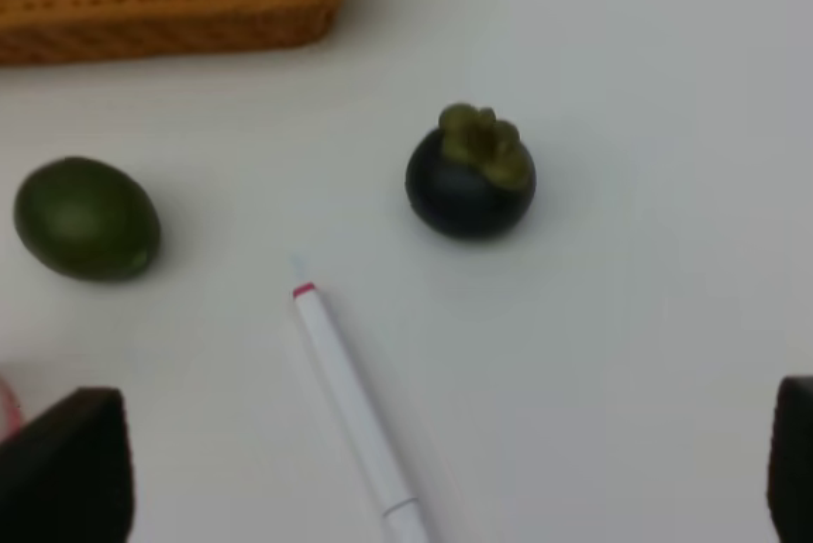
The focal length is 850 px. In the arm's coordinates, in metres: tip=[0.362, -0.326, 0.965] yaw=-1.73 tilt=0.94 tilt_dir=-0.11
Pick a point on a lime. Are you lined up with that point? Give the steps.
Lime: at (85, 219)
Spot straight below the gripper: below the image
Gap right in the image ≈ -0.171 m
Gap up in the image ≈ 0.160 m
Image right, in the arm's axes = (cos(yaw), sin(yaw)) = (cos(-1.73), sin(-1.73)) = (-0.159, -0.987)
Image up, in the arm's axes = (-sin(yaw), cos(yaw)) = (0.987, -0.159)
Move = gap right * image right + gap up * image up = -0.171 * (-0.159, -0.987) + 0.160 * (0.987, -0.159) = (0.185, 0.143) m
Goal = tip + move = (0.362, -0.326) + (0.185, 0.143) = (0.547, -0.183) m
Length of the move = sqrt(0.185^2 + 0.143^2) = 0.234 m
Lined up (within 0.02 m)? 0.234 >= 0.02, so no
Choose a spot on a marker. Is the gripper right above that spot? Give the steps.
Marker: at (399, 507)
Spot straight below the gripper: below the image
Gap right in the image ≈ -0.032 m
Gap up in the image ≈ 0.038 m
Image right, in the arm's axes = (cos(yaw), sin(yaw)) = (cos(-1.73), sin(-1.73)) = (-0.159, -0.987)
Image up, in the arm's axes = (-sin(yaw), cos(yaw)) = (0.987, -0.159)
Move = gap right * image right + gap up * image up = -0.032 * (-0.159, -0.987) + 0.038 * (0.987, -0.159) = (0.043, 0.026) m
Goal = tip + move = (0.362, -0.326) + (0.043, 0.026) = (0.405, -0.300) m
Length of the move = sqrt(0.043^2 + 0.026^2) = 0.050 m
Lined up (within 0.02 m)? 0.050 >= 0.02, so no
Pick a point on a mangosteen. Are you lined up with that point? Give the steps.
Mangosteen: at (471, 169)
Spot straight below the gripper: below the image
Gap right in the image ≈ 0.003 m
Gap up in the image ≈ 0.176 m
Image right, in the arm's axes = (cos(yaw), sin(yaw)) = (cos(-1.73), sin(-1.73)) = (-0.159, -0.987)
Image up, in the arm's axes = (-sin(yaw), cos(yaw)) = (0.987, -0.159)
Move = gap right * image right + gap up * image up = 0.003 * (-0.159, -0.987) + 0.176 * (0.987, -0.159) = (0.173, -0.031) m
Goal = tip + move = (0.362, -0.326) + (0.173, -0.031) = (0.535, -0.357) m
Length of the move = sqrt(0.173^2 + (-0.031)^2) = 0.176 m
Lined up (within 0.02 m)? 0.176 >= 0.02, so no
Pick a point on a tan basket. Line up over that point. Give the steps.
Tan basket: at (120, 6)
Spot straight below the gripper: below the image
Gap right in the image ≈ -0.174 m
Gap up in the image ≈ 0.285 m
Image right, in the arm's axes = (cos(yaw), sin(yaw)) = (cos(-1.73), sin(-1.73)) = (-0.159, -0.987)
Image up, in the arm's axes = (-sin(yaw), cos(yaw)) = (0.987, -0.159)
Move = gap right * image right + gap up * image up = -0.174 * (-0.159, -0.987) + 0.285 * (0.987, -0.159) = (0.309, 0.126) m
Goal = tip + move = (0.362, -0.326) + (0.309, 0.126) = (0.671, -0.200) m
Length of the move = sqrt(0.309^2 + 0.126^2) = 0.334 m
Lined up before moving (within 0.02 m)? 0.334 >= 0.02, so no
